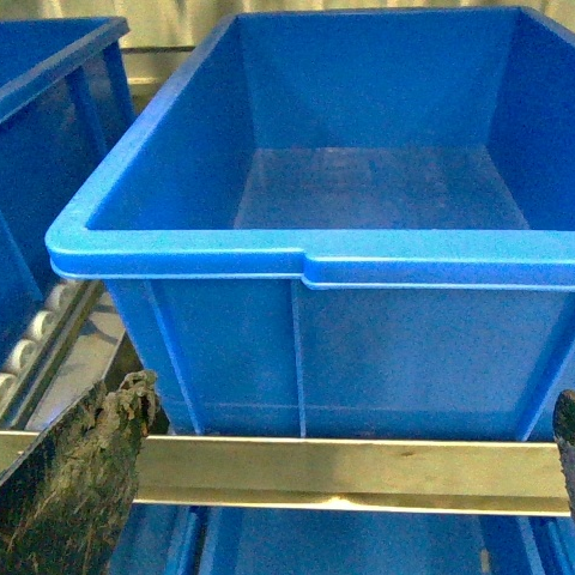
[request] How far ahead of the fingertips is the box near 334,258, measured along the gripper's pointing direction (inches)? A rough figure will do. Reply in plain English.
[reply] Depth-wise, along the approach, the box near 334,258 lies in front of the fingers by 4 in.
